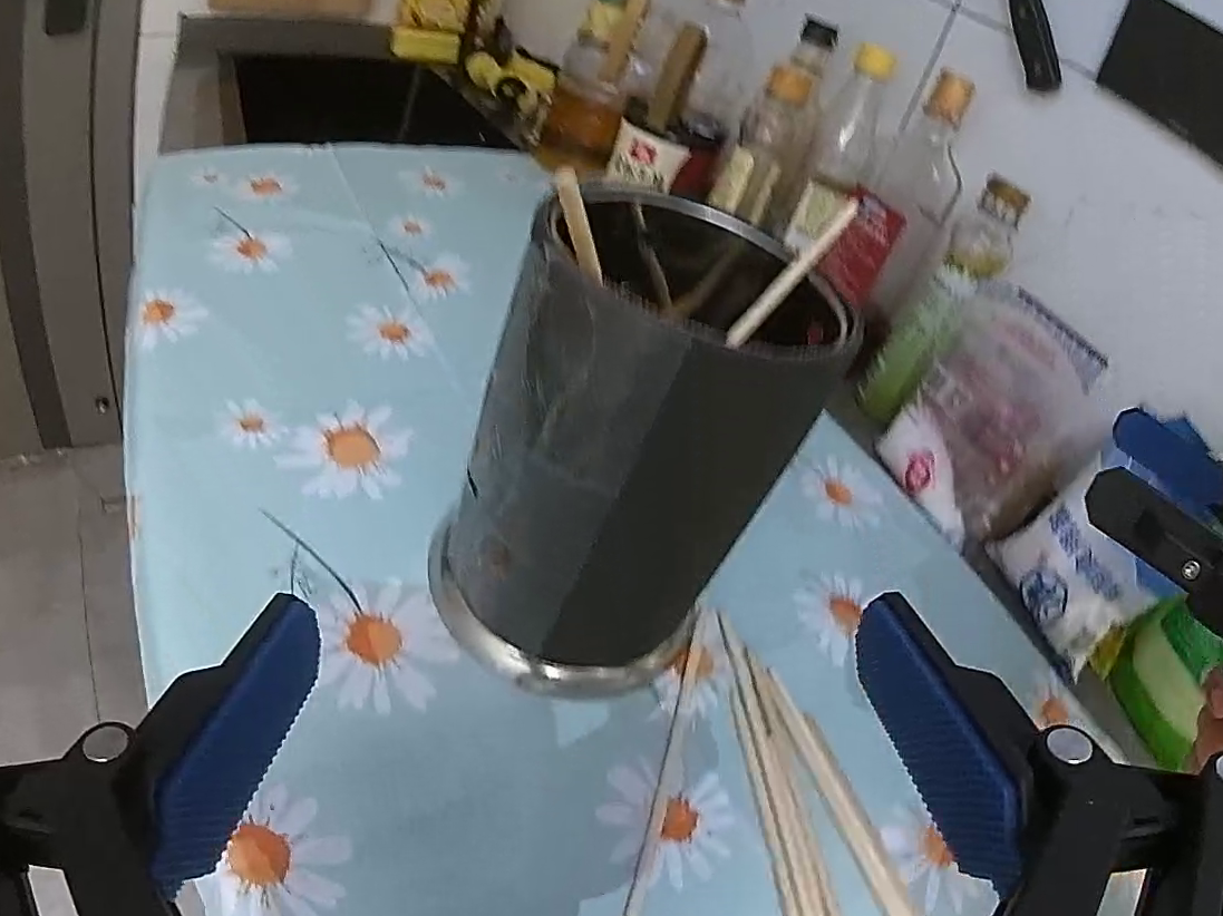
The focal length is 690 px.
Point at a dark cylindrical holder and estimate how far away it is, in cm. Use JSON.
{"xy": [632, 441], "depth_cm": 18.4}
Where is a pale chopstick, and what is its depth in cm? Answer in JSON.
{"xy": [806, 260], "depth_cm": 22.9}
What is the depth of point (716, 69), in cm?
54.9
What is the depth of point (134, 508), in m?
0.255
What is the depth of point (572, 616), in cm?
23.2
